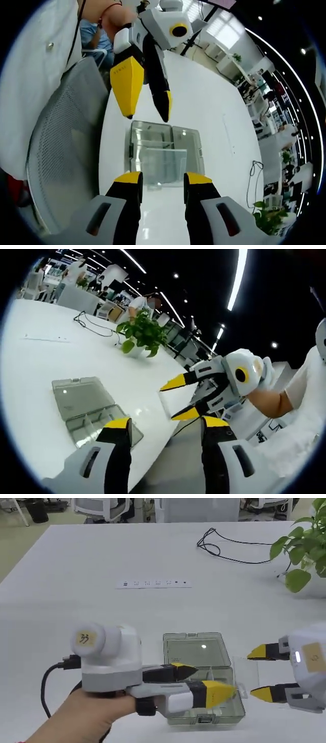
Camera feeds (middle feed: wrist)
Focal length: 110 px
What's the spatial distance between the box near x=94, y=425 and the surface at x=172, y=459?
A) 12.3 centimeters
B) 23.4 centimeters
B
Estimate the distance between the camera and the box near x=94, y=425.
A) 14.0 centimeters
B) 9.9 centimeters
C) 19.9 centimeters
C
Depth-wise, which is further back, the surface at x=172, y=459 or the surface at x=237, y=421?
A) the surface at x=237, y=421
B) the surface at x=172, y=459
A
